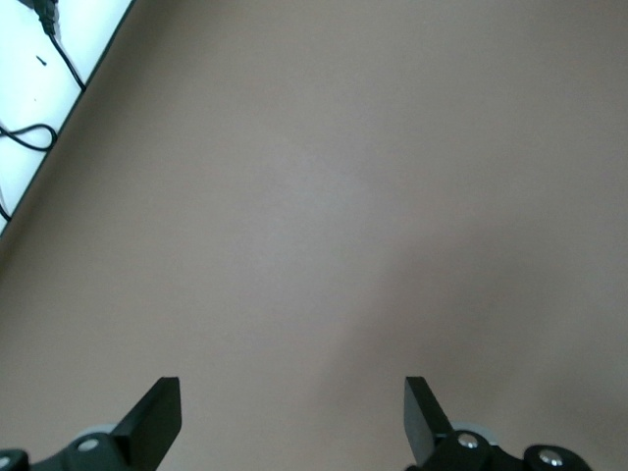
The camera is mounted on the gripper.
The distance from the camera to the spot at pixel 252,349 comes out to 19.9 in.
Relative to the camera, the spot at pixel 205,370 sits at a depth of 20.2 in.
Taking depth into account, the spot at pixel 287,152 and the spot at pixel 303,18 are 7.1 in apart.
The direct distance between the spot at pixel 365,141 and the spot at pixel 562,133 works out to 9.6 in.
